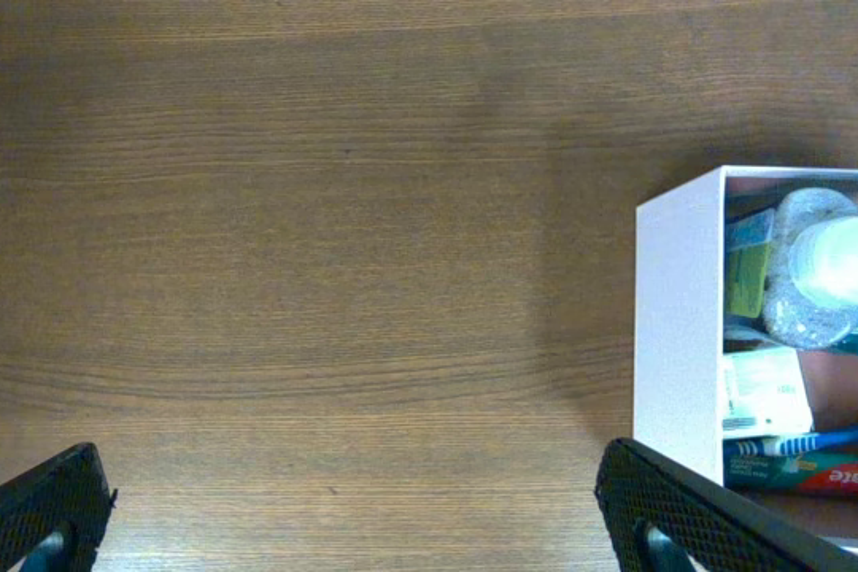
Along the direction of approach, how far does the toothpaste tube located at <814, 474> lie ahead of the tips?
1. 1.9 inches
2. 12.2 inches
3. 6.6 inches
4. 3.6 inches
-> 3.
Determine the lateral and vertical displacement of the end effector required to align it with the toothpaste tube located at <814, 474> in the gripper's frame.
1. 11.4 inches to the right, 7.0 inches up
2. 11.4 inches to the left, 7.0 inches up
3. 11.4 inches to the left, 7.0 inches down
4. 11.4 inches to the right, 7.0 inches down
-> 4.
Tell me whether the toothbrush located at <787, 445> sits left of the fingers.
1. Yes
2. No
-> 2.
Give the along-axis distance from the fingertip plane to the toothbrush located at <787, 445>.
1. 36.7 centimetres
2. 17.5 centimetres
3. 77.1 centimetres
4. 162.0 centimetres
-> 2.
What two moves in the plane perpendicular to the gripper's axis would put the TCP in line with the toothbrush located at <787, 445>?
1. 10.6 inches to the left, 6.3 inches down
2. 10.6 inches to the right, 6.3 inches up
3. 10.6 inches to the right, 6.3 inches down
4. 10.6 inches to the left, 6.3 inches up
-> 3.
